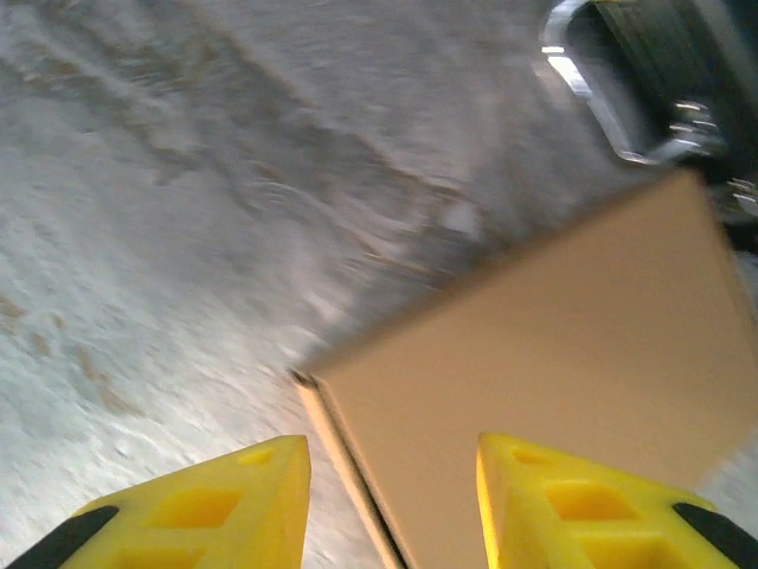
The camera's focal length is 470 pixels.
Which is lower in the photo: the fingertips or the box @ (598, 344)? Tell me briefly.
In the photo, the fingertips appear lower than the box @ (598, 344).
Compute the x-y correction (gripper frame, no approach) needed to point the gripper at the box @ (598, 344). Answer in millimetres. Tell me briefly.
Shift 92 millimeters to the right and 40 millimeters down.
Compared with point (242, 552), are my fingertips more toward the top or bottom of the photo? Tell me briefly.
The fingertips are nearer the top of the photo than point (242, 552).
